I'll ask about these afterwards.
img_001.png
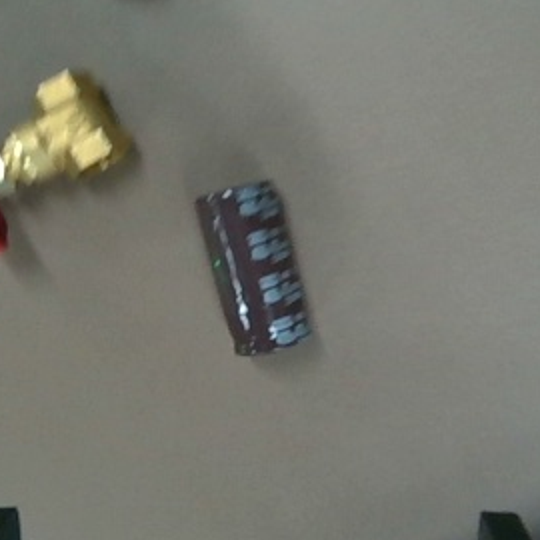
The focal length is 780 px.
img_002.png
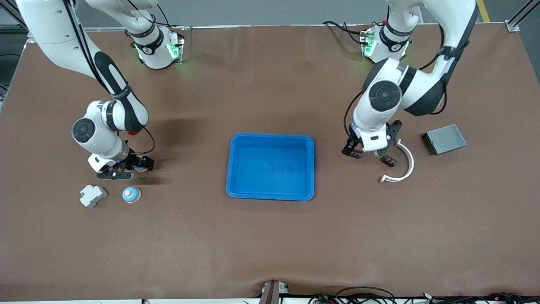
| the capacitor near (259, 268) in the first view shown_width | 30 mm |
